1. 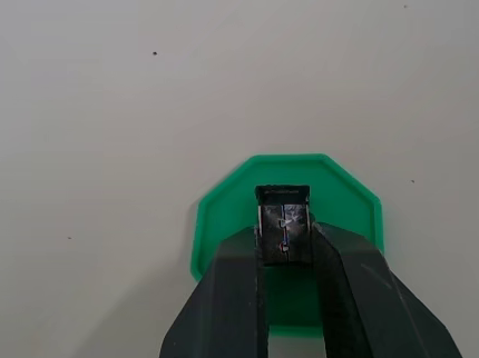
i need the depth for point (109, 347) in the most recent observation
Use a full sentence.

From where the picture was taken, point (109, 347) in the most recent observation is about 10.3cm away.

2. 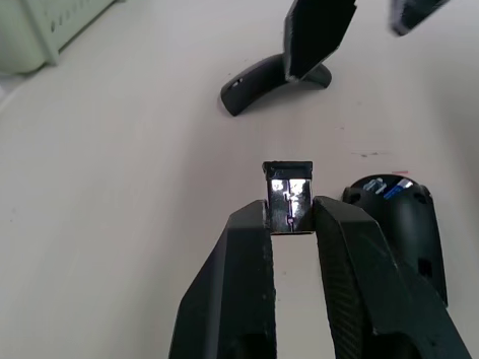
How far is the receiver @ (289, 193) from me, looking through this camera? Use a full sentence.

In this image, the depth of the receiver @ (289, 193) is roughly 9.7cm.

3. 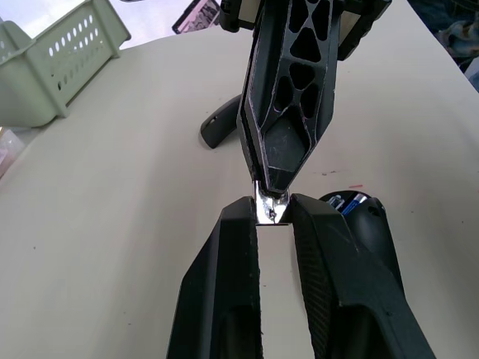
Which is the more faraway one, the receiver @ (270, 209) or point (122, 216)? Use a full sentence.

As for the receiver @ (270, 209) and point (122, 216), the farther away is point (122, 216).

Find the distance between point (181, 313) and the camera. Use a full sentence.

By my estimate, point (181, 313) is 6.1cm from the camera.

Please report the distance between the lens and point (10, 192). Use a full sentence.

The depth of point (10, 192) is 42.6cm.

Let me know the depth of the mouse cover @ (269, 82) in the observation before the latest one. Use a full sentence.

The mouse cover @ (269, 82) in the observation before the latest one has a depth from the camera of 37.5cm.

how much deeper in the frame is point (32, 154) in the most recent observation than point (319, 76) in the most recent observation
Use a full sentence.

Along the optical axis, point (32, 154) in the most recent observation lies beyond point (319, 76) in the most recent observation by 37.8cm.

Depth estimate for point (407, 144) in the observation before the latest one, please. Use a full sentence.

Point (407, 144) in the observation before the latest one lies at roughly 29.9cm from the camera.

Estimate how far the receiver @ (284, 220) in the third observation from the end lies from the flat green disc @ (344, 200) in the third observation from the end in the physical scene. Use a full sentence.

The actual distance between the flat green disc @ (344, 200) in the third observation from the end and the receiver @ (284, 220) in the third observation from the end is close to 1.8cm.

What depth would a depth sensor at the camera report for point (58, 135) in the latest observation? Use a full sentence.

Point (58, 135) in the latest observation appears at a camera distance of 50.0cm.

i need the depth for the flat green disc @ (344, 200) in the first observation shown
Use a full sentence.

The flat green disc @ (344, 200) in the first observation shown appears at a camera distance of 10.7cm.

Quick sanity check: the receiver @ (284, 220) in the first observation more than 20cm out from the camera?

no

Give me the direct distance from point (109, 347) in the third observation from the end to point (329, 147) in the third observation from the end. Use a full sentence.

The 3D distance between point (109, 347) in the third observation from the end and point (329, 147) in the third observation from the end comes to 7.4cm.

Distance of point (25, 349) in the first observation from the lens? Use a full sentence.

By my estimate, point (25, 349) in the first observation is 10.7cm from the camera.

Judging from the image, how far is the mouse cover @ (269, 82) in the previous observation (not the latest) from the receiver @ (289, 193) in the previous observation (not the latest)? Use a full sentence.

In the real scene, the mouse cover @ (269, 82) in the previous observation (not the latest) and the receiver @ (289, 193) in the previous observation (not the latest) are separated by 29.4cm, point to point.

